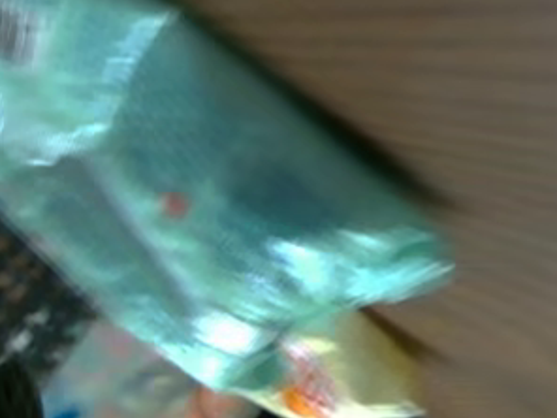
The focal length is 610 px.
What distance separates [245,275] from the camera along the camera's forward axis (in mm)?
119

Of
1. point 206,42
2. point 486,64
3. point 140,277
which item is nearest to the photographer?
point 486,64

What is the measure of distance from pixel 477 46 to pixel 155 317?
0.327 ft

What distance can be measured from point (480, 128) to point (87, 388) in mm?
993

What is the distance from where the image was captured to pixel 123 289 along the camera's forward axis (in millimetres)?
143

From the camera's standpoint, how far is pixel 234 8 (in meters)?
0.100

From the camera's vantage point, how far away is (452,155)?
0.088 meters

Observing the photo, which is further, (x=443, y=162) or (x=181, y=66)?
(x=181, y=66)

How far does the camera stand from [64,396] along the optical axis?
0.962m

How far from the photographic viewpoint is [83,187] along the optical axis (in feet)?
0.452

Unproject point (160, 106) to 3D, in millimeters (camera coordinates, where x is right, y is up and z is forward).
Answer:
(-23, 20, 120)

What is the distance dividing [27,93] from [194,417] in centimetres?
102.0

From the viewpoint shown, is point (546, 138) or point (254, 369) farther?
point (254, 369)

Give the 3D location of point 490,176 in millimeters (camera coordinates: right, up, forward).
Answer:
(31, 5, 86)

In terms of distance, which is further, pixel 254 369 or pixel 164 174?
pixel 254 369

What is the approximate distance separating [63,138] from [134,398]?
0.955m

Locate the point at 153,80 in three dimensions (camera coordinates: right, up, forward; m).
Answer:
(-0.024, 0.025, 0.120)

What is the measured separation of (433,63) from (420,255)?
1.81 inches

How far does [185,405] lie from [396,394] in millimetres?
915

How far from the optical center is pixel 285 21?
0.300 feet

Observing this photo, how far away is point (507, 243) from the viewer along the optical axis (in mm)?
99

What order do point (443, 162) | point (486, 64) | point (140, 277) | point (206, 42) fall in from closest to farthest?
point (486, 64) → point (443, 162) → point (206, 42) → point (140, 277)

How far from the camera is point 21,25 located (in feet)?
0.412
